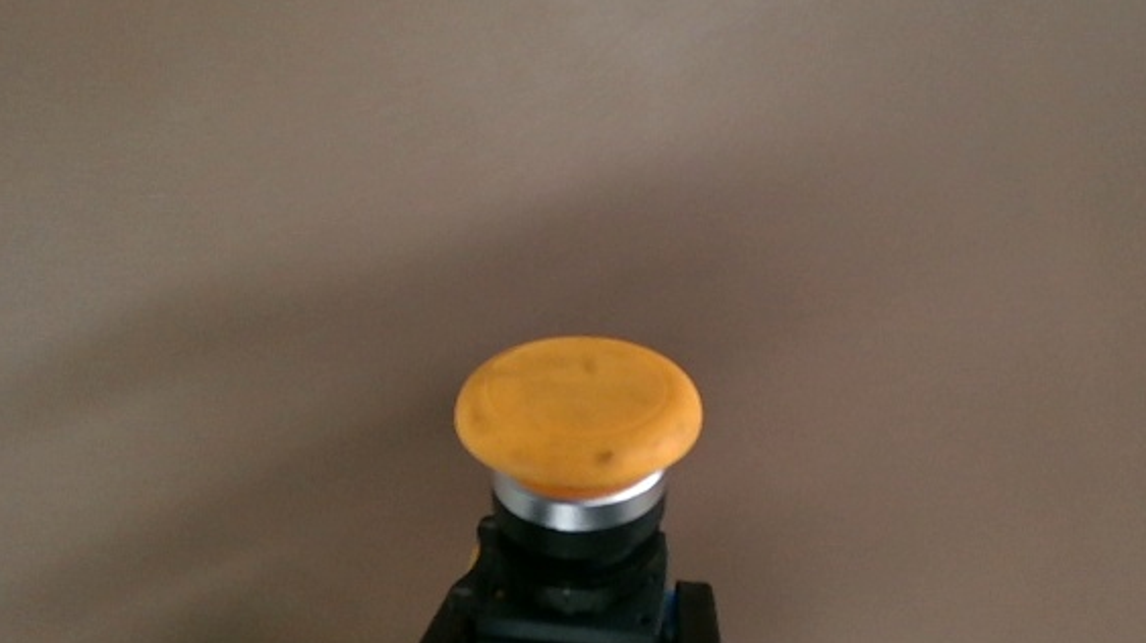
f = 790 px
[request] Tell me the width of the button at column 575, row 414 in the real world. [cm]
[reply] 4.0cm
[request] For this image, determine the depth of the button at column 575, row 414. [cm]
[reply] 12.4cm
